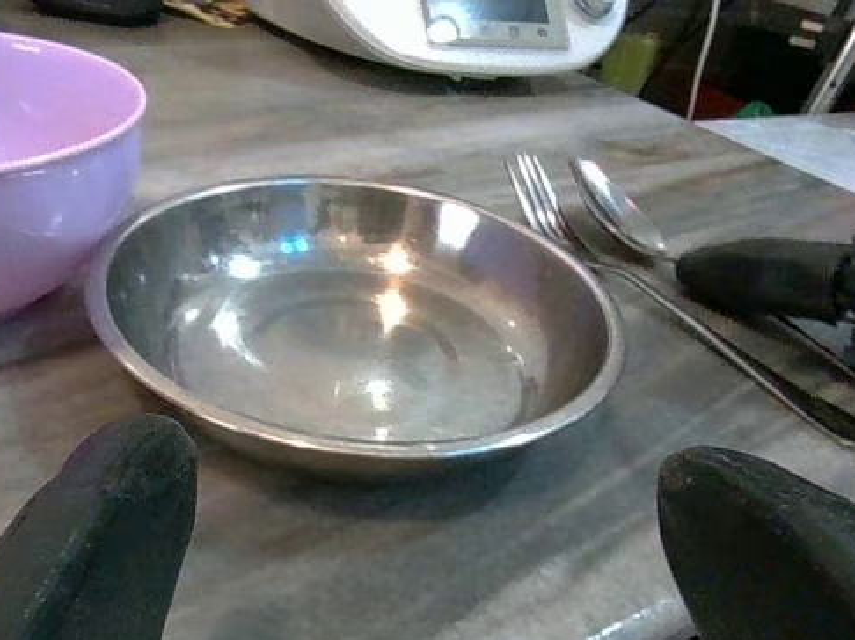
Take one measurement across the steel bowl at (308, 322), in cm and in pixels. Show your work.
True span ≈ 15.1 cm
Edges: (87, 293), (619, 364)
Span in pixels = √((619 − 87)² + (364 − 293)²) = 537 px
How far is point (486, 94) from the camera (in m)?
0.51
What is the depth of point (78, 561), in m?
0.07
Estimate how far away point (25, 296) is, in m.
0.20
